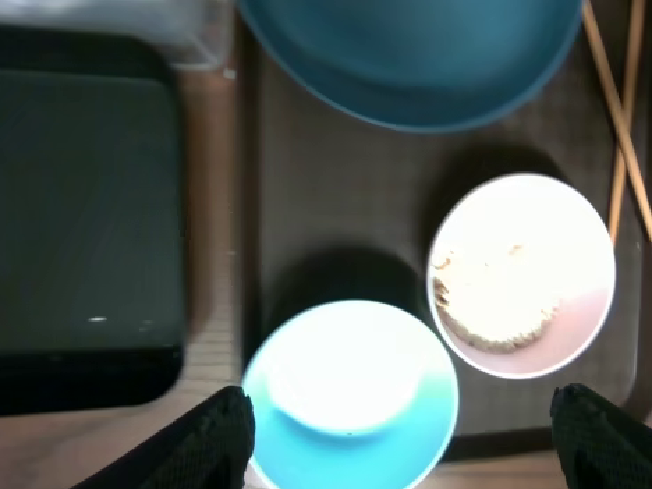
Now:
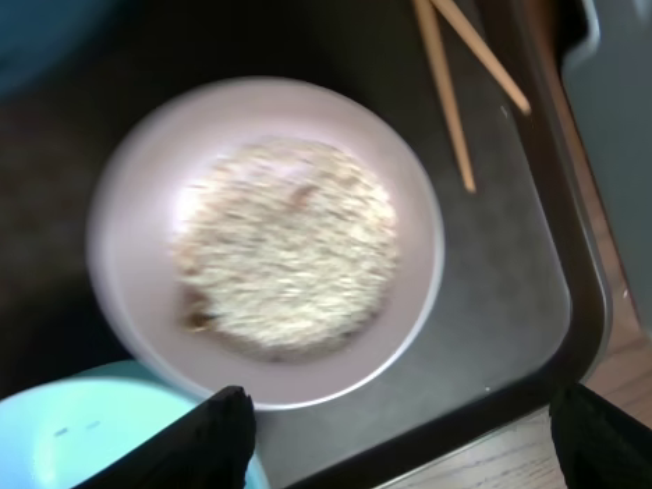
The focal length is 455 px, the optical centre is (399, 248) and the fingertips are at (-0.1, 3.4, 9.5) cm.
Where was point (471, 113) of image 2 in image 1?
[621, 240]
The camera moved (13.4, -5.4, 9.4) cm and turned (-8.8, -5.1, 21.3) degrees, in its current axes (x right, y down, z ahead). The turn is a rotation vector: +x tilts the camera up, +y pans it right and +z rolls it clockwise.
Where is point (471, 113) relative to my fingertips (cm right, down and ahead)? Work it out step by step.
Same point in image 1: (621, 240)
Lens distortion: small
Without the rotation = (621, 240) rotated by (8.8, 5.1, -21.3) degrees = (647, 74)
Disparity in x = 647 - 471 = 176 px
Pixels from centre = 647 - 399 = 248 px
Depth = (focal length × move right - pixels from centre × move ahead) / disparity = (455 × 13.4 - 248 × 9.4) / 176 = (6097 - 2331.2) / 176 = 3765.8 / 176 = 21.4 cm
Right of the camera = (x - centre x) × depth / focal length = (471 - 399) × 21.4 / 455 = 3.4 cm
Down from the camera = (y - centre y) × depth / focal length = (113 - 248) × 21.4 / 455 = -6.3 cm
From the fingertips = (right, down, depth) - fingertips = (3.4, -6.3, 21.4) - (-0.1, 3.4, 9.5) = (3.5, -9.7, 11.9) cm
Between the fingers? no
